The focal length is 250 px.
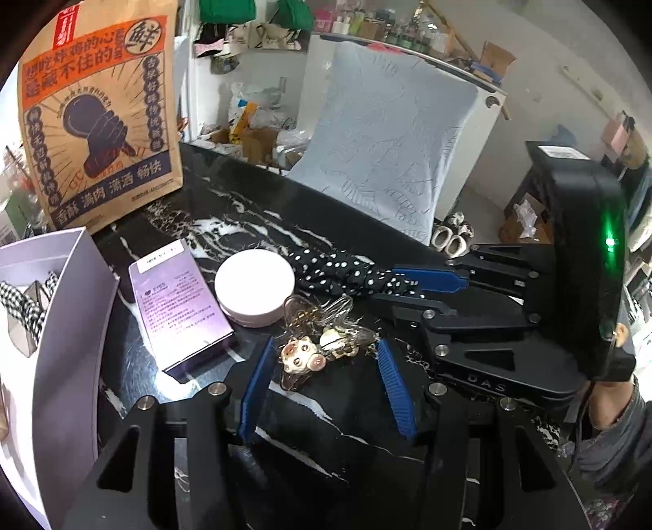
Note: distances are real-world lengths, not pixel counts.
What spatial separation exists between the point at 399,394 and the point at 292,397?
0.226ft

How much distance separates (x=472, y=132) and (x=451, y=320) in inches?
55.24

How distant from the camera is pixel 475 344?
0.339 ft

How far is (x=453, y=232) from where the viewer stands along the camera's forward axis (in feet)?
4.738

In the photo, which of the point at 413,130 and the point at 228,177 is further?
the point at 413,130

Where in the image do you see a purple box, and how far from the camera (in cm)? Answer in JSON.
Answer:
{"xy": [183, 309], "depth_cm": 13.3}

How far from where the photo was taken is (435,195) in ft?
2.144

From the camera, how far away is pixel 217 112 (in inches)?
62.67

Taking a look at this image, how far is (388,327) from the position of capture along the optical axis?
6.67 inches

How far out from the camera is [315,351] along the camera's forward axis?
0.390 ft

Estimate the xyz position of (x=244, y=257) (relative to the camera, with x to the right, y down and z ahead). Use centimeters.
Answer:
(-5.3, -1.2, 15.8)

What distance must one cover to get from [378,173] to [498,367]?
0.660 m

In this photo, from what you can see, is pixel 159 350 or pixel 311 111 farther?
pixel 311 111

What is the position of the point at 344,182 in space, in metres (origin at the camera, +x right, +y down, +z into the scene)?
(0.057, -0.270, 0.687)

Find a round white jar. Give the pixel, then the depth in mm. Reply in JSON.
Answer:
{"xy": [255, 287], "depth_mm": 146}

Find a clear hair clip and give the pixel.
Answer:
(321, 330)

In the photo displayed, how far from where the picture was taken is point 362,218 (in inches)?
9.54

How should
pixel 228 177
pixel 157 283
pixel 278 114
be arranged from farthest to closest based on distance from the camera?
1. pixel 278 114
2. pixel 228 177
3. pixel 157 283

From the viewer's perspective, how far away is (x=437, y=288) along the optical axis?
16.5 cm
